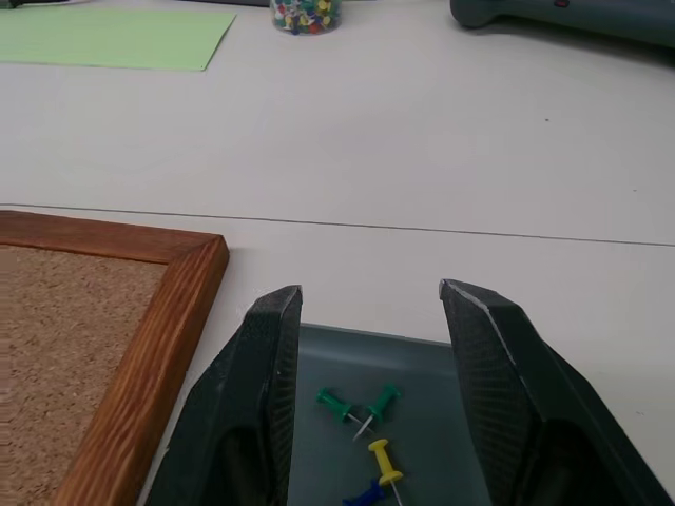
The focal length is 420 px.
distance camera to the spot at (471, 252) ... 20 centimeters
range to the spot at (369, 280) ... 19 centimeters
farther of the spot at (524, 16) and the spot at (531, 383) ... the spot at (524, 16)
